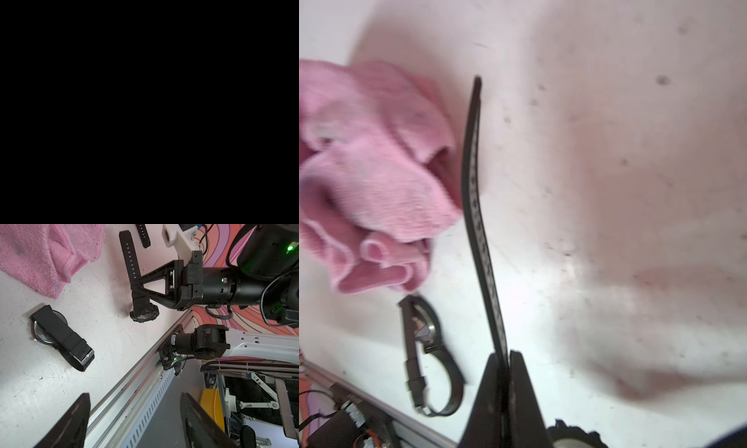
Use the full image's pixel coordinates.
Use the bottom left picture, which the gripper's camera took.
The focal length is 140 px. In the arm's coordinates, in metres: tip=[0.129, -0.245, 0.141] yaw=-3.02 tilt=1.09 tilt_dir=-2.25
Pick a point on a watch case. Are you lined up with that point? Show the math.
Watch case: pixel (144, 314)
Going straight down, the gripper lands at: (48, 379)
Gap right in the image ~ 0.134 m
Gap up in the image ~ 0.093 m
Image right, in the arm's axes = (cos(yaw), sin(yaw)) = (cos(-3.02), sin(-3.02)) = (-0.993, -0.121)
Image up, in the arm's axes = (-sin(yaw), cos(yaw)) = (0.121, -0.993)
Move = gap right * image right + gap up * image up = 0.134 * (-0.993, -0.121) + 0.093 * (0.121, -0.993) = (-0.122, -0.109) m
Target = tip + move = (0.129, -0.245) + (-0.122, -0.109) = (0.007, -0.354) m
Distance to move = sqrt((-0.122)**2 + (-0.109)**2) = 0.164 m
Lined up (within 0.02 m)? 0.164 >= 0.02, so no
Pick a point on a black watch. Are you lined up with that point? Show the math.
Black watch: pixel (131, 262)
Going straight down, the gripper lands at: (48, 379)
Gap right in the image ~ 0.099 m
Gap up in the image ~ 0.176 m
Image right, in the arm's axes = (cos(yaw), sin(yaw)) = (cos(-3.02), sin(-3.02)) = (-0.993, -0.121)
Image up, in the arm's axes = (-sin(yaw), cos(yaw)) = (0.121, -0.993)
Move = gap right * image right + gap up * image up = 0.099 * (-0.993, -0.121) + 0.176 * (0.121, -0.993) = (-0.077, -0.187) m
Target = tip + move = (0.129, -0.245) + (-0.077, -0.187) = (0.052, -0.432) m
Distance to move = sqrt((-0.077)**2 + (-0.187)**2) = 0.202 m
Lined up (within 0.02 m)? 0.202 >= 0.02, so no
